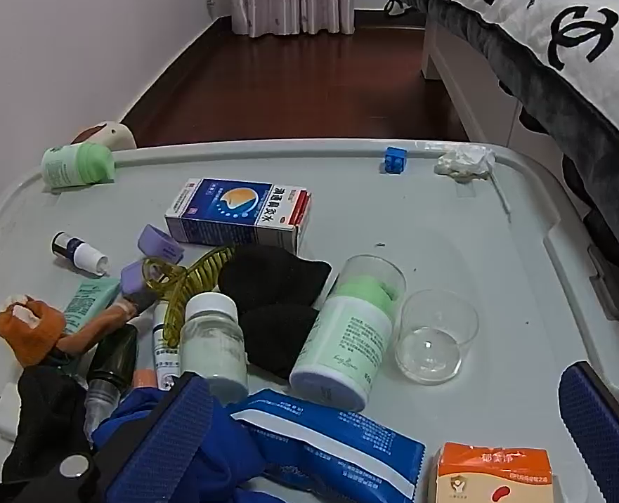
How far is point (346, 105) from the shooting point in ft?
4.50

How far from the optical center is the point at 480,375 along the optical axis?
0.26 meters

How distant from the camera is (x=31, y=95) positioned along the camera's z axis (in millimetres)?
743

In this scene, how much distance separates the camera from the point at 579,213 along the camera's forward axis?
0.35m

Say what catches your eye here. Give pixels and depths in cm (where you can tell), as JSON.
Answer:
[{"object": "small blue block", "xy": [394, 159], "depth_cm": 41.0}, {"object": "green-capped lotion bottle", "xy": [347, 332], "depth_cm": 23.8}, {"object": "blue wipes packet", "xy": [332, 452], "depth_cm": 19.9}, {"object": "clear cup", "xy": [434, 334]}, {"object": "crumpled white tissue", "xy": [462, 164], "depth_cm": 39.2}]

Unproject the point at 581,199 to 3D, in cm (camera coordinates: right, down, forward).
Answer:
(26.9, -5.3, 36.7)

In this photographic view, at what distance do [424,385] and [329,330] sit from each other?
74mm

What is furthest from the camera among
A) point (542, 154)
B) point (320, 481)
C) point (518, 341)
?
point (542, 154)

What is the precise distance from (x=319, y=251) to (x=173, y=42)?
4.813 feet

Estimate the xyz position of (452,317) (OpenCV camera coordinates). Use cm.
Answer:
(10.0, 4.7, 29.2)

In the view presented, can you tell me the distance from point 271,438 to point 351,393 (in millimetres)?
50

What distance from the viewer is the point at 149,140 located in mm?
1285

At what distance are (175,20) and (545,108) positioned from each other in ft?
4.92

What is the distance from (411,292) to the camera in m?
0.31

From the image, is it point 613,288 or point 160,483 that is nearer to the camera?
point 160,483

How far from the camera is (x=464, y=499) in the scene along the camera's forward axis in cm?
18.0

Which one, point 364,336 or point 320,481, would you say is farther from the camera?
point 364,336

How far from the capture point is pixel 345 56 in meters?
1.69
